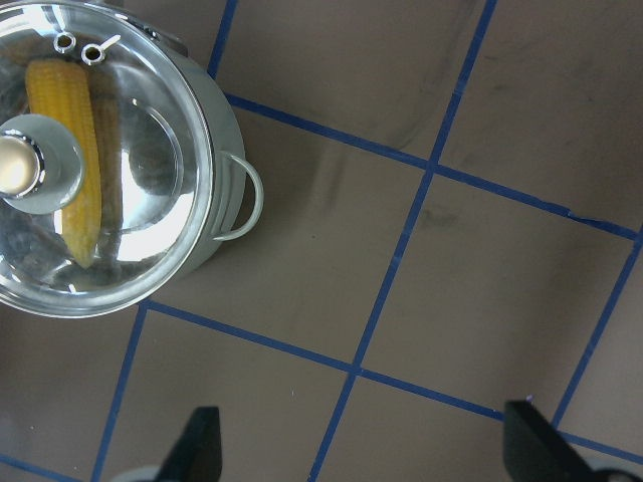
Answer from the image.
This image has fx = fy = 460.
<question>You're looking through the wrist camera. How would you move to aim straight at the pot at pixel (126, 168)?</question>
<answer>Left by 18.5 centimeters, then up by 9.9 centimeters</answer>
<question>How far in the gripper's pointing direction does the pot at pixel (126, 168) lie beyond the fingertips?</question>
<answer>25.6 centimeters</answer>
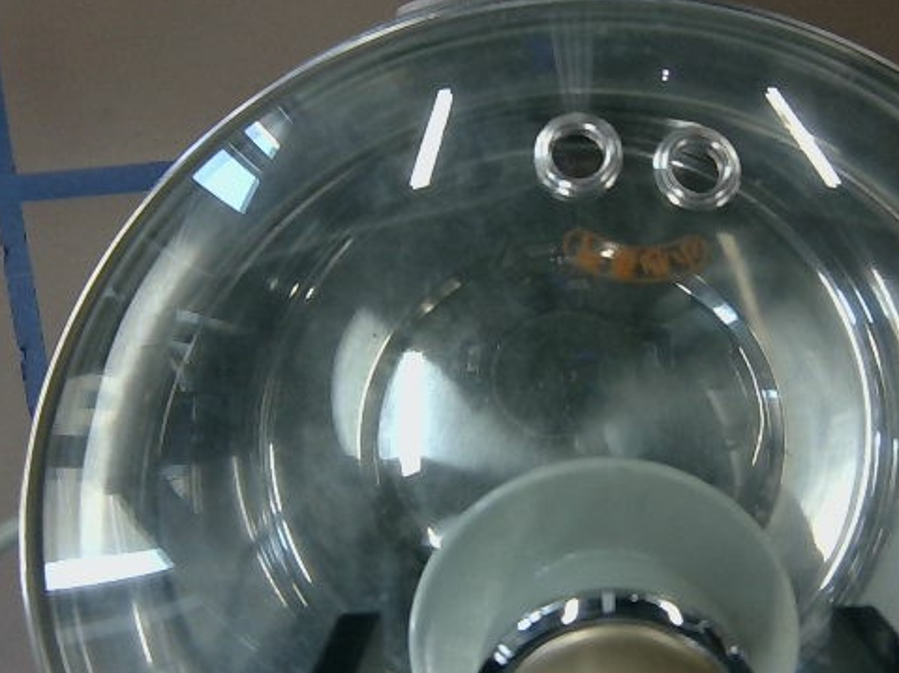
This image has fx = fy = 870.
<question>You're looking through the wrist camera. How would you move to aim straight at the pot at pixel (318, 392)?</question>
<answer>Left by 7.2 centimeters, then up by 3.1 centimeters</answer>
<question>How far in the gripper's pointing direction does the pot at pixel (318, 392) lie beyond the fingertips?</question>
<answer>8.0 centimeters</answer>
